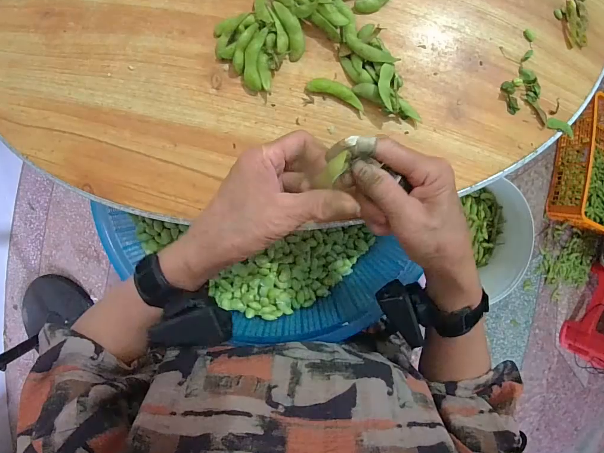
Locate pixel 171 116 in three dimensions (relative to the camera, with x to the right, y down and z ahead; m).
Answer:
(-0.125, -0.105, 0.324)

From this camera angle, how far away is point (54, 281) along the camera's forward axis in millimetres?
1142

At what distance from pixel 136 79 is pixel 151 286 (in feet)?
0.68

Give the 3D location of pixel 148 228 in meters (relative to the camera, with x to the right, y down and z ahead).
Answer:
(-0.185, 0.004, 0.417)

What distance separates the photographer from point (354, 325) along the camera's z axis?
1.226 ft

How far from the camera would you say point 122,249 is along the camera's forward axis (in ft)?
1.26

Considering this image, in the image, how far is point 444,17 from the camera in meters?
0.32

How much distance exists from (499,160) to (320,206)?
0.21 meters

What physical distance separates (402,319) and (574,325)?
1.32m

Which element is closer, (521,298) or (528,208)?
(528,208)

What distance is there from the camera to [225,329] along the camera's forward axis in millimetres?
279

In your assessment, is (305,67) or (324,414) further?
(305,67)

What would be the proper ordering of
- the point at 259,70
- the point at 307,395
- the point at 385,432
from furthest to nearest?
the point at 259,70, the point at 307,395, the point at 385,432

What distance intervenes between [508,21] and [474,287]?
0.30 metres

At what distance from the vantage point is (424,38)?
1.056ft

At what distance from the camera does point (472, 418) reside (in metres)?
0.28

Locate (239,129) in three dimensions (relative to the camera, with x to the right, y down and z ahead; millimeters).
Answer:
(-58, -90, 329)

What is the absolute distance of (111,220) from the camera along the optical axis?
1.277 ft

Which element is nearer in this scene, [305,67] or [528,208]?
[305,67]

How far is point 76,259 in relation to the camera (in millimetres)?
1094

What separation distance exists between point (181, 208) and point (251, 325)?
16.5 cm

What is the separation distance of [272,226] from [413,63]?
221 mm

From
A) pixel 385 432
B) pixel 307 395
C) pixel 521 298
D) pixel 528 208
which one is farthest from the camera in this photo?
pixel 521 298
